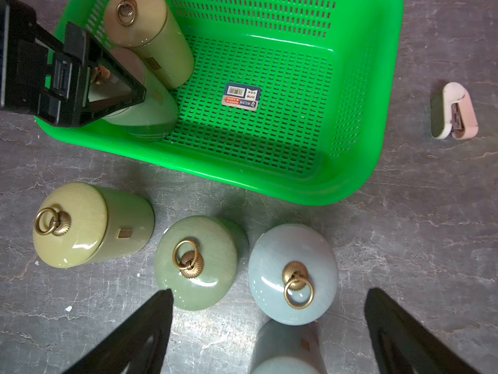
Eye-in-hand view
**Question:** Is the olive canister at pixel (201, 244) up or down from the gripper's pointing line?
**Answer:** Move down.

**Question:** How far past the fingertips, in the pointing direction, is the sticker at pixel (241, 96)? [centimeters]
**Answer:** Roughly 27.4 centimeters.

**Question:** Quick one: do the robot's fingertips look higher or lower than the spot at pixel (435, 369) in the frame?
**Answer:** The robot's fingertips are higher in the frame.

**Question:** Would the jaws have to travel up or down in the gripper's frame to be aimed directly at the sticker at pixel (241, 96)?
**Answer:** It's up in the gripper's frame.

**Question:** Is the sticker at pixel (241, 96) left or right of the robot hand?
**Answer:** Left, I think.

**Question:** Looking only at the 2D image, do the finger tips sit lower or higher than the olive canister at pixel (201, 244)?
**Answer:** The finger tips are lower in the 2D image.

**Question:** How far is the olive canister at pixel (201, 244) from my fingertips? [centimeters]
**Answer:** I'd put it at 11.4 centimeters.

